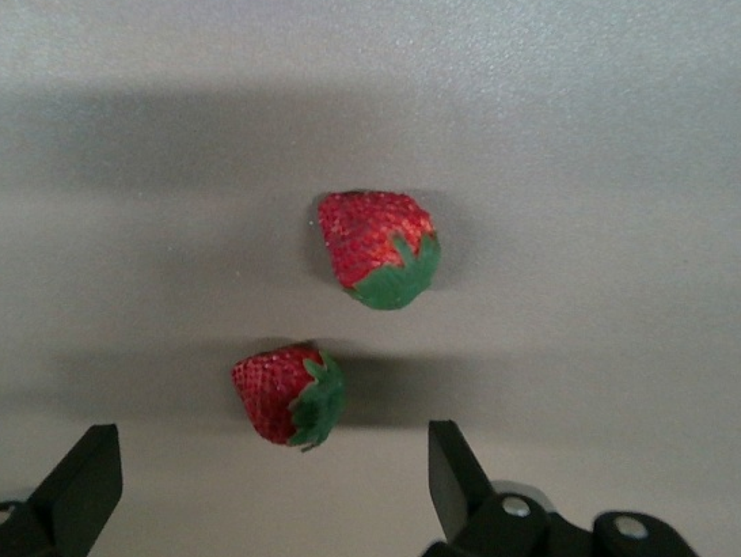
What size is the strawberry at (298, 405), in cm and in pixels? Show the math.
Real span ≈ 3.2 cm
Opposite edges: (276, 349), (315, 446)
Span in the image = √((315 - 276)² + (446 - 349)²) = 105 px
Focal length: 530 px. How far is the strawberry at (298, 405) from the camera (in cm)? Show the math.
Distance from the camera = focal length × real span / span in the image = 530 × 3.2 / 105 = 16.2 cm
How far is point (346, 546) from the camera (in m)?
0.196
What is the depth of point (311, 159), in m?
0.156
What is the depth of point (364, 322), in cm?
17.0
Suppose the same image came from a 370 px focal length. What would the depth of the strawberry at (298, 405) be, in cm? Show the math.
Distance from the camera = focal length × real span / span in the image = 370 × 3.2 / 105 = 11.3 cm
